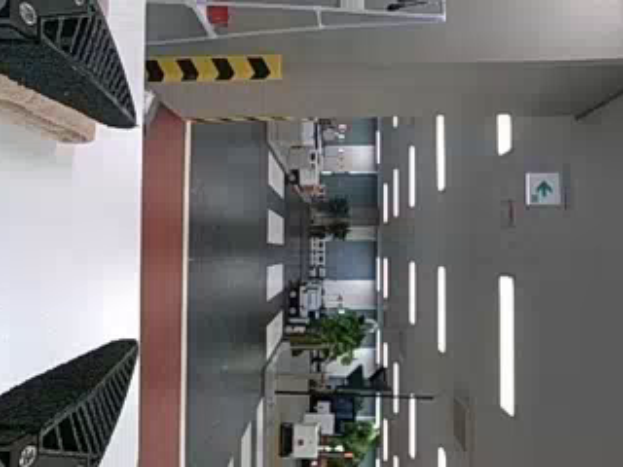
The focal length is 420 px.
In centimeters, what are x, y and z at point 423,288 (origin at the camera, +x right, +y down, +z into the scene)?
(203.9, 101.6, 775.5)

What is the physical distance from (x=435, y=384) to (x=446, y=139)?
12.544 ft

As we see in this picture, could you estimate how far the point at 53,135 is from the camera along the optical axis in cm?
39.2

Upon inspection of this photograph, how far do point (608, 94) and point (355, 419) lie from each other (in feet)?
33.492

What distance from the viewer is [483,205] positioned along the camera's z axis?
4.669 metres

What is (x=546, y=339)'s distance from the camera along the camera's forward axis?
322.5 centimetres

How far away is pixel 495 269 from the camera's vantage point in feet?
14.101

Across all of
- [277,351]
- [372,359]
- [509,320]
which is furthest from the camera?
[372,359]

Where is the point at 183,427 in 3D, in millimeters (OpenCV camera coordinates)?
(-951, 1445, 3122)

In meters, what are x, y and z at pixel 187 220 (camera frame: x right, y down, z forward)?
(-0.940, -0.095, 3.195)

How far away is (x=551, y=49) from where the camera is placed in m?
2.044

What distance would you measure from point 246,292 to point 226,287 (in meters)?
0.914

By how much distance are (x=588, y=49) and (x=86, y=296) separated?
7.952ft

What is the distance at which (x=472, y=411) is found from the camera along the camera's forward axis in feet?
16.191

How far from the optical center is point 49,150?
404 mm

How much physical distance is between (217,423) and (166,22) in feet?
11.019

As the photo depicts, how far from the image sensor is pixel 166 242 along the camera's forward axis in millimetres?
2850

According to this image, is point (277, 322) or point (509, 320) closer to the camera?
point (509, 320)

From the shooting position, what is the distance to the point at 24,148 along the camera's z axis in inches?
14.60

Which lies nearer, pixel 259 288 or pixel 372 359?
pixel 259 288

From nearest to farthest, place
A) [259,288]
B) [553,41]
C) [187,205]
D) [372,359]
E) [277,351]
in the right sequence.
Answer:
[553,41], [187,205], [259,288], [277,351], [372,359]

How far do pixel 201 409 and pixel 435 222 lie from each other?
4.782 metres

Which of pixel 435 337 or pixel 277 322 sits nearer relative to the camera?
pixel 435 337
